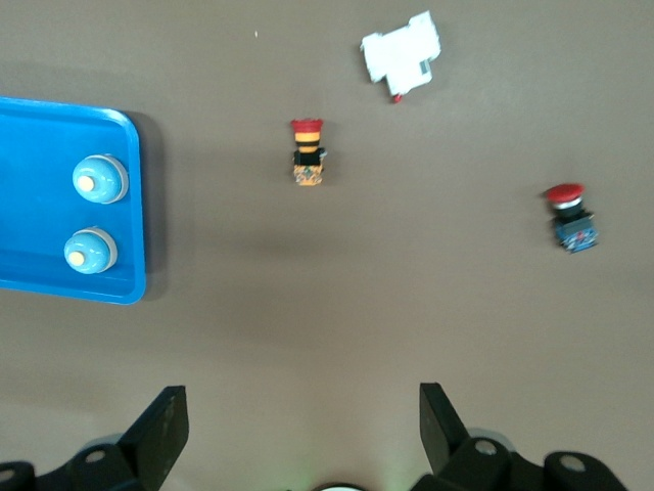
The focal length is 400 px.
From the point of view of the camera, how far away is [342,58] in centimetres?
45.9

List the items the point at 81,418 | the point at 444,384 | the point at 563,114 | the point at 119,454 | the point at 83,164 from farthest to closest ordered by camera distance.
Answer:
the point at 81,418 → the point at 444,384 → the point at 83,164 → the point at 563,114 → the point at 119,454

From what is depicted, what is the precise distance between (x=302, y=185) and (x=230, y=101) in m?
0.136

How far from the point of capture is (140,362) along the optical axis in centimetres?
62.0

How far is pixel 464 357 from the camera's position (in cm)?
56.2

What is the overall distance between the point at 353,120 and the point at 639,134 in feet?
1.086

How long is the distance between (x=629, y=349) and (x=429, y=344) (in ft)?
0.881

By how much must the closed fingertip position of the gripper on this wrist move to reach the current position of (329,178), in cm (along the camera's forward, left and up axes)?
(34.0, -1.1, 14.7)

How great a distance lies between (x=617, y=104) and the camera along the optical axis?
445 millimetres

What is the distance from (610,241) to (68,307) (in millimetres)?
768

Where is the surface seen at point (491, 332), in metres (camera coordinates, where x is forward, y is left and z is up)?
(0.546, -0.224, -0.119)

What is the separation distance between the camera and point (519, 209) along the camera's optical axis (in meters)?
0.491

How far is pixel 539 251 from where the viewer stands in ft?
1.657

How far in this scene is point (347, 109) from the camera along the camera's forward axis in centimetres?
47.6

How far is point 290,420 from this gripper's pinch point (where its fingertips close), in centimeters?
51.2

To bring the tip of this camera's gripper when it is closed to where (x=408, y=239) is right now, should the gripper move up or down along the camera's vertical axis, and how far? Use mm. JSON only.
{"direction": "up", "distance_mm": 69}

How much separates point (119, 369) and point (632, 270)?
2.474ft

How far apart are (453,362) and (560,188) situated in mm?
273

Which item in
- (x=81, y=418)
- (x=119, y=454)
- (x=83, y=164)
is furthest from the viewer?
(x=81, y=418)

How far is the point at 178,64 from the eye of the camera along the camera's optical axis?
47.9cm

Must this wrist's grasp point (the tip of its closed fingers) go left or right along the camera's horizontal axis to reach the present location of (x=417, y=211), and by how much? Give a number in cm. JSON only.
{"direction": "right", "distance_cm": 12.3}

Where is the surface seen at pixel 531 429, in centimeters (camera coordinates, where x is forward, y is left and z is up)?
(58.7, -30.4, -27.3)

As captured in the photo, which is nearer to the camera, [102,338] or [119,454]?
[119,454]

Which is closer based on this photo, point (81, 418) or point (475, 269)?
point (475, 269)

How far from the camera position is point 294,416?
2.043 ft

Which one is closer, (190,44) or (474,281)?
(190,44)

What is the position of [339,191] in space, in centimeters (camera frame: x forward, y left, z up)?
(50.8, -1.3, 7.1)
